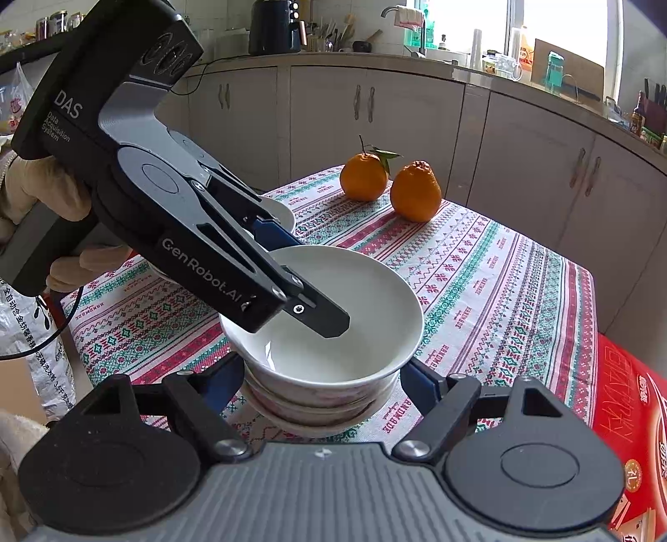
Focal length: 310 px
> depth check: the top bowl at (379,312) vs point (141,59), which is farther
I'd go with the top bowl at (379,312).
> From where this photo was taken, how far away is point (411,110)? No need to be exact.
That's 95 cm.
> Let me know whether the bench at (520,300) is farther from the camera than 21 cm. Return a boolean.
True
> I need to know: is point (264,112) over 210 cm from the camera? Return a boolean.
False
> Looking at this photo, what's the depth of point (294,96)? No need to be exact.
118 cm from the camera.
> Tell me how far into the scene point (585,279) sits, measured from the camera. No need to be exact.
Point (585,279) sits about 38 cm away.
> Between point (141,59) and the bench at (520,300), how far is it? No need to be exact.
42 cm
